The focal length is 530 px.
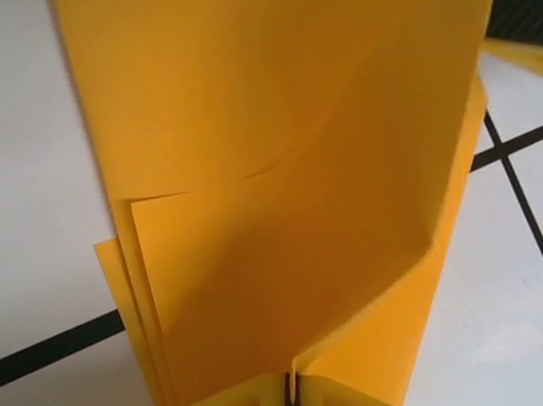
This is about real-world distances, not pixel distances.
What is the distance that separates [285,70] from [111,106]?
4.1cm

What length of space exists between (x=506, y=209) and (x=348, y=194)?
0.06m

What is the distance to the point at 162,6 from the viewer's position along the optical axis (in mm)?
111

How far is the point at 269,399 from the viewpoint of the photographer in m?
0.08

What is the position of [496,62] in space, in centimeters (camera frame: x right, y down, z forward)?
(6.9, -4.3, 15.9)

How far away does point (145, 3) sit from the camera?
0.359 feet

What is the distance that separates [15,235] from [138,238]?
2.0 cm

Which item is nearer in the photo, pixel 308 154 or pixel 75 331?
pixel 75 331

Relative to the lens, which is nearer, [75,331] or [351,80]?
[75,331]

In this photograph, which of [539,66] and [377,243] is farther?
[377,243]

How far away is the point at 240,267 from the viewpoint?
10.4cm

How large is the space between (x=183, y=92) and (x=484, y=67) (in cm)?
9.6

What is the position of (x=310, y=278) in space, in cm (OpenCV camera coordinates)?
(0.8, 1.5, 10.8)

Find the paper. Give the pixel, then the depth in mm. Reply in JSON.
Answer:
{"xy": [261, 128], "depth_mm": 115}

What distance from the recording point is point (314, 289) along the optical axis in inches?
4.23

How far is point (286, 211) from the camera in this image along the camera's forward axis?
0.11m

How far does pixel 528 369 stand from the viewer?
13.4cm

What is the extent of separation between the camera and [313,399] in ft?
0.26
